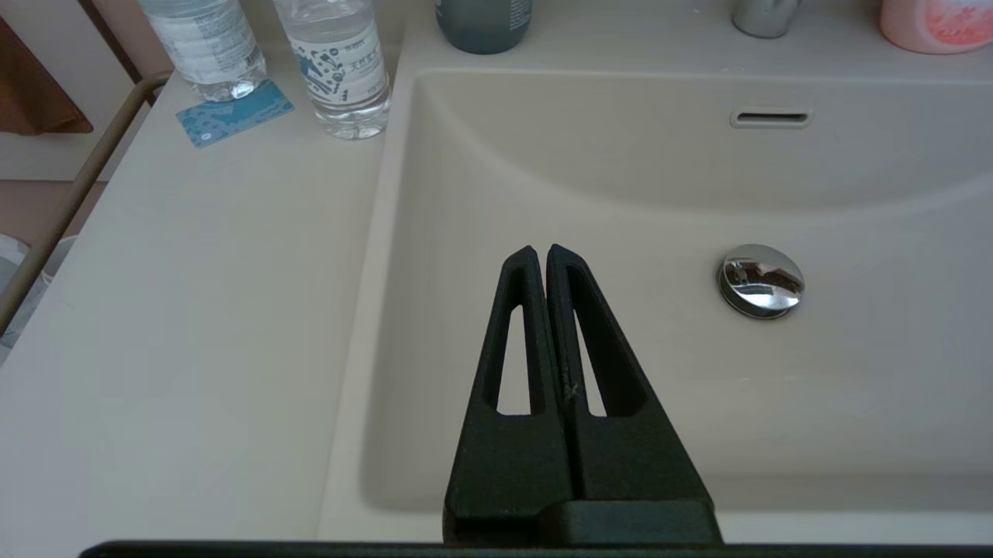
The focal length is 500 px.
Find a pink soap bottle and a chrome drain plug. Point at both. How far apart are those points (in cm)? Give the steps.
Pink soap bottle: pixel (928, 25), depth ≈ 38.5 cm
Chrome drain plug: pixel (760, 277), depth ≈ 42.1 cm
Offset in the image plane ≈ 22.6 cm
Depth offset = 42.1 - 38.5 = 3.6 cm
Straight-line distance = √(offset in the image plane² + depth offset²) = √(22.6² + 3.6²) = 22.9 cm
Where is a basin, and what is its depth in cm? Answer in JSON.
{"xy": [825, 401], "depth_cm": 36.9}
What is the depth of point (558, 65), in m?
0.397
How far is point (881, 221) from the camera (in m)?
0.446
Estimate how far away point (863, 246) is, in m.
0.438
